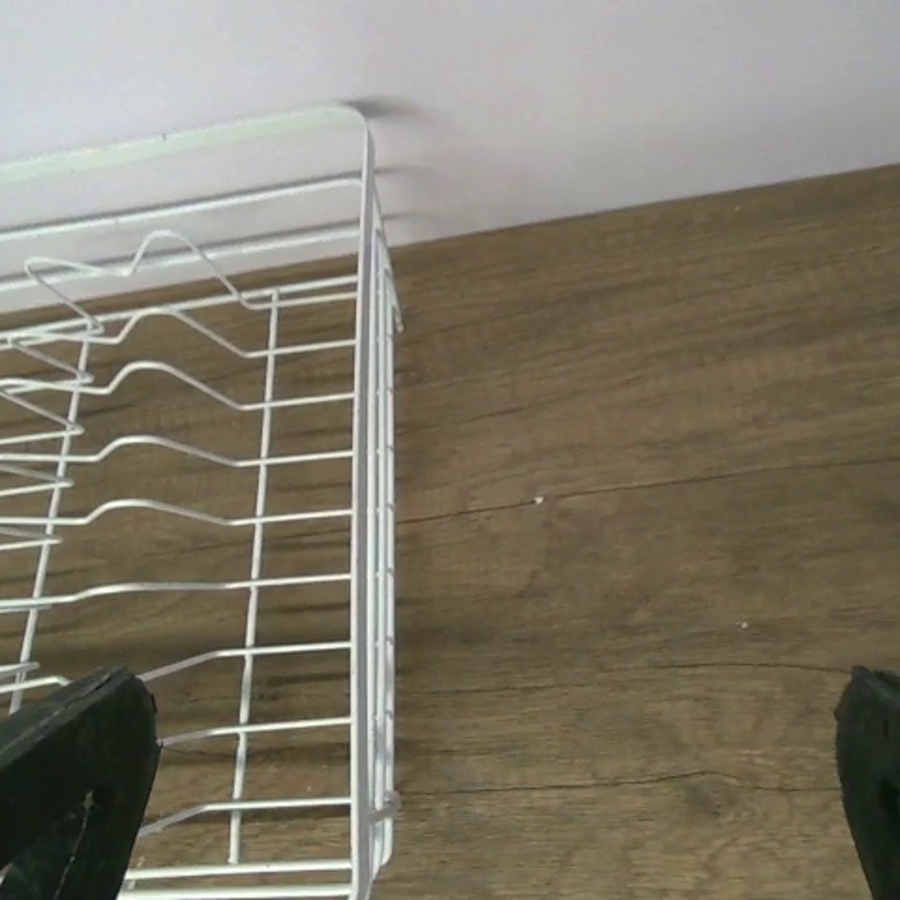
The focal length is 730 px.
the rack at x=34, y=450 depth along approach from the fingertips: 11 inches.
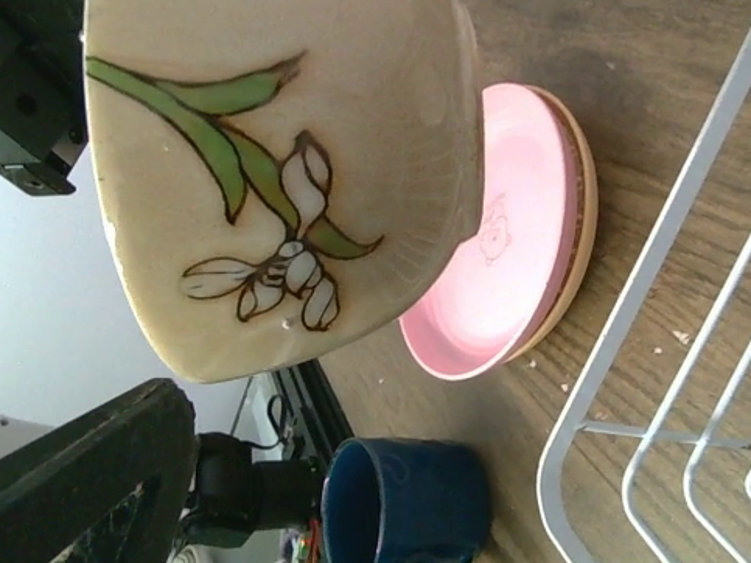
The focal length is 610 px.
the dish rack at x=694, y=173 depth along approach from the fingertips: 4 inches.
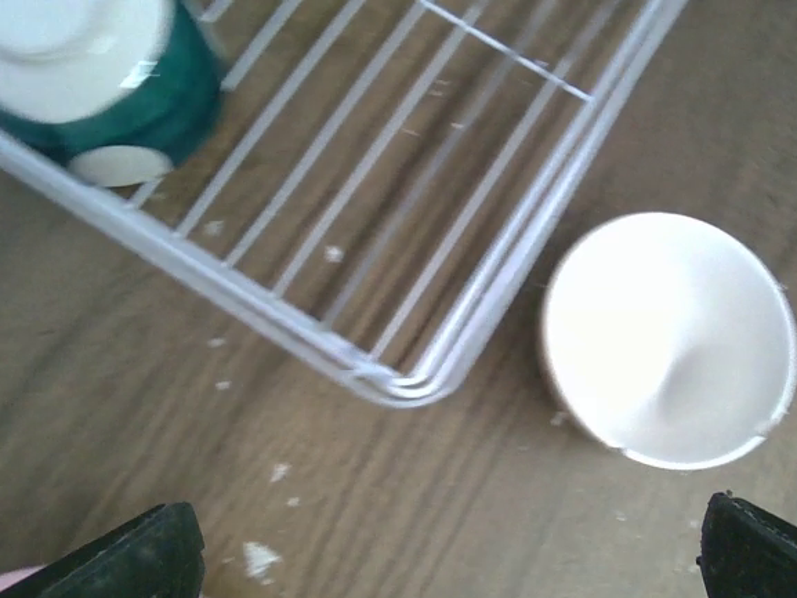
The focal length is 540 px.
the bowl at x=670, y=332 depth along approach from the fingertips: 8 inches.
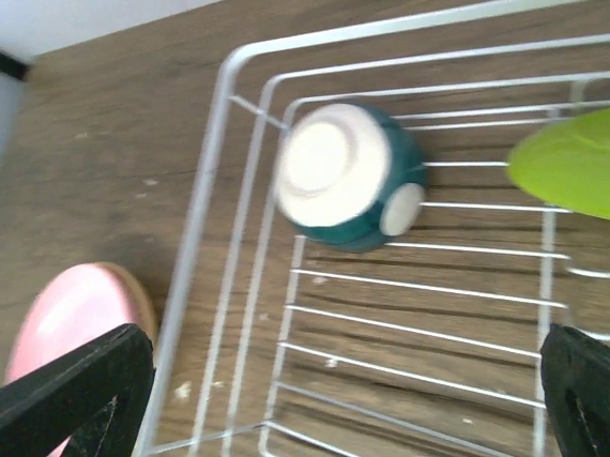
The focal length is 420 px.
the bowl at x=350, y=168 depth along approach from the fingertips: 7 inches.
